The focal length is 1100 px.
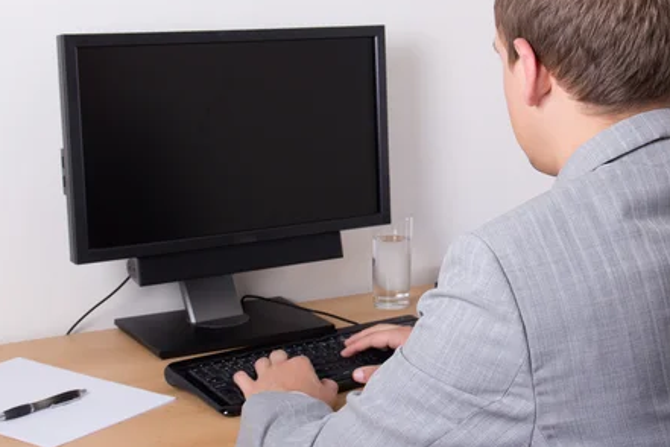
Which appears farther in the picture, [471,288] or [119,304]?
[119,304]

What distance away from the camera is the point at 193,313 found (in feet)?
6.08

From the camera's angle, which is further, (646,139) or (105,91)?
(105,91)

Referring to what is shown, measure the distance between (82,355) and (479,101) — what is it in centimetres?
94

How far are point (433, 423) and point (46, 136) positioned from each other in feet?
3.23

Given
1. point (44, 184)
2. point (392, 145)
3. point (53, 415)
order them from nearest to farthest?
point (53, 415)
point (44, 184)
point (392, 145)

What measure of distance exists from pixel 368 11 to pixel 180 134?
20.4 inches

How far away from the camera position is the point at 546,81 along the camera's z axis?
3.89 feet

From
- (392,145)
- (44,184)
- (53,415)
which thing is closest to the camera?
(53,415)

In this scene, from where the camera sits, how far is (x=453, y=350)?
3.42ft

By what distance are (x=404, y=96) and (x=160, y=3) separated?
0.53 m

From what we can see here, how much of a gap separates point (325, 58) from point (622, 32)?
32.0 inches

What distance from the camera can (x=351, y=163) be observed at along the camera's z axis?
1.93m

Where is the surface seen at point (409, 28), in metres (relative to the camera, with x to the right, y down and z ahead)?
(0.14, -0.38, 2.11)

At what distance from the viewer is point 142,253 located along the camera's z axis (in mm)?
1731

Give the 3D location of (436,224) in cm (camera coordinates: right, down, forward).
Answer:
(20, 0, 220)

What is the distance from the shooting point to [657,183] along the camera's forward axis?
107 cm

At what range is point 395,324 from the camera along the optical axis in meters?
1.80

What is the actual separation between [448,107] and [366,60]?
315mm

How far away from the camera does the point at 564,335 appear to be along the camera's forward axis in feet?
3.32

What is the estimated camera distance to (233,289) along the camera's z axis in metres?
1.90

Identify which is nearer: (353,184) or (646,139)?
(646,139)

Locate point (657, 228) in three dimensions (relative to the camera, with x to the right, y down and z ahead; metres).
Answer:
(0.31, 0.01, 1.04)
